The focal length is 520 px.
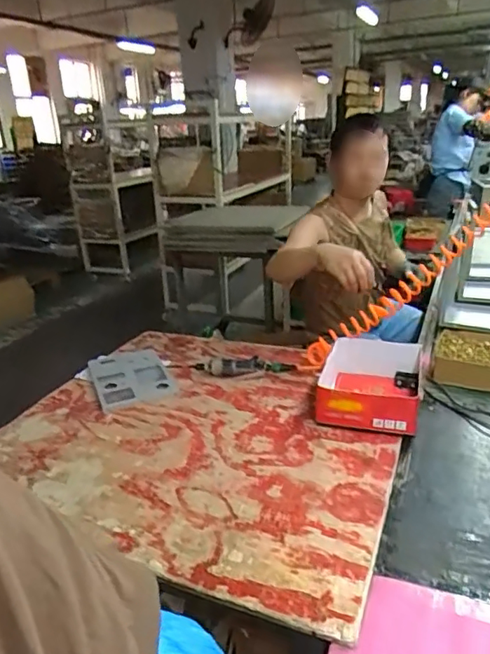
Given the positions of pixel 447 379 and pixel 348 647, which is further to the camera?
pixel 447 379

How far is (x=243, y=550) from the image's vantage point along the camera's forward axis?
76.3 cm

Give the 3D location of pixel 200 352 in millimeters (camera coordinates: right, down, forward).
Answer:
(-127, 75, 1477)

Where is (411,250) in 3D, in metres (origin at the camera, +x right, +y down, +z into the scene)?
(0.833, -0.383, 2.581)

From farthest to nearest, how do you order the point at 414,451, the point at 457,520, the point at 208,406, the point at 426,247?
the point at 426,247 → the point at 208,406 → the point at 414,451 → the point at 457,520

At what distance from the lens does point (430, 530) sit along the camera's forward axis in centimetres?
80.2

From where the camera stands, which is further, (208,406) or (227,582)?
(208,406)

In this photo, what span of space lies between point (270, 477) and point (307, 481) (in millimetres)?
65

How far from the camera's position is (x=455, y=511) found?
0.837 metres

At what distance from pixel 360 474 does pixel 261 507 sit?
0.632 ft

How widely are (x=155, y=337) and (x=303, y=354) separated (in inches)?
18.70

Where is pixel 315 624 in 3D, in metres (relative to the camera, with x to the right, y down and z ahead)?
(0.088, 0.372, 0.645)

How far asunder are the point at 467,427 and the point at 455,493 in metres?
0.232

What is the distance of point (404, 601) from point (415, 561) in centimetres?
7.6

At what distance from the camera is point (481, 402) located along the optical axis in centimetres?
115.2

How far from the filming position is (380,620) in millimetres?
655

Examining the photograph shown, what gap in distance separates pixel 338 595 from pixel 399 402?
422 millimetres

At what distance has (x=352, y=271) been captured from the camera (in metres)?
1.222

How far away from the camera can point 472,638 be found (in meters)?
0.630

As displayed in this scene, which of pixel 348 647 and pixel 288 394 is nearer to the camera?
pixel 348 647

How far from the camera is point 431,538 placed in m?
0.783

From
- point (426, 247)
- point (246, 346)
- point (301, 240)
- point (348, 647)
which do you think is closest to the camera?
point (348, 647)

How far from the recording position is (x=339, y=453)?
98.1 centimetres
